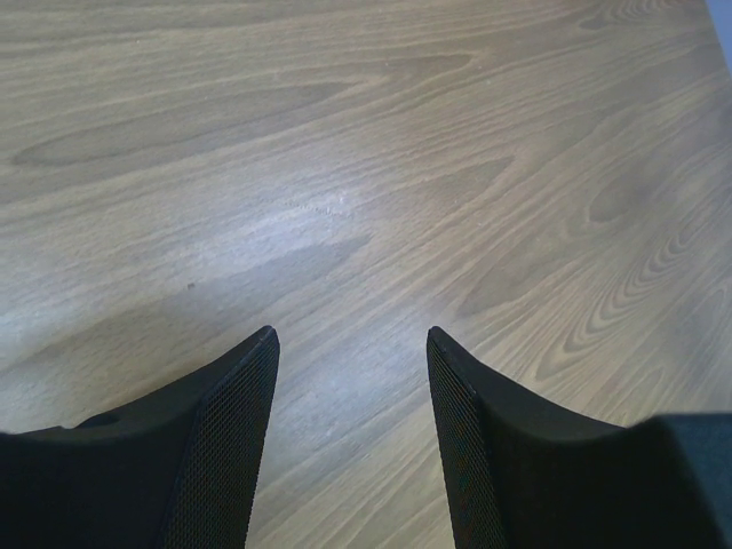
Of the spot at pixel (x=647, y=126) and the spot at pixel (x=63, y=276), which is a longer way from the camera?
The spot at pixel (x=647, y=126).
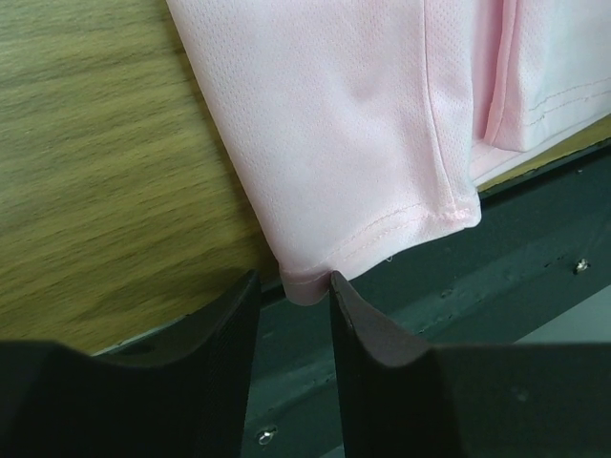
Of the spot at pixel (x=305, y=259) and the spot at pixel (x=222, y=307), which is a longer way from the camera?
The spot at pixel (x=305, y=259).
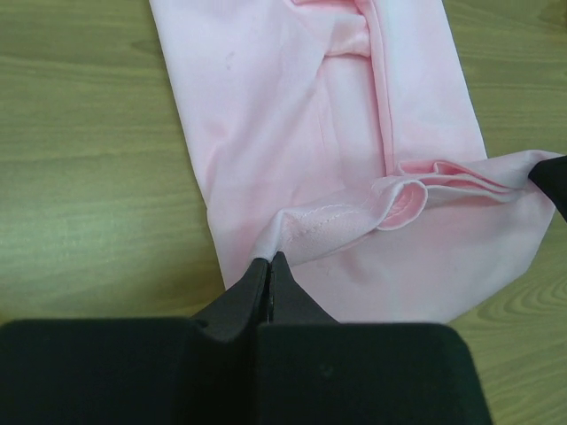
Of the spot at pixel (x=360, y=82) and the spot at pixel (x=154, y=97), which is a longer way from the camera?
The spot at pixel (x=360, y=82).
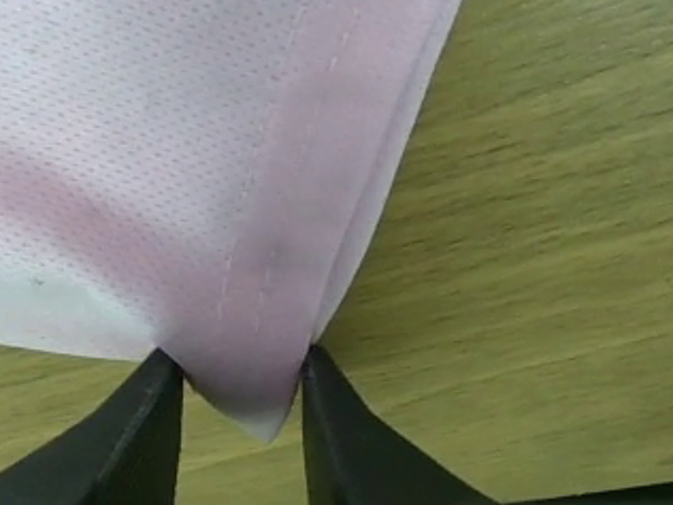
Of the spot at pixel (x=350, y=495) and the spot at pixel (x=469, y=403), which is a longer way from the camera?
The spot at pixel (x=469, y=403).
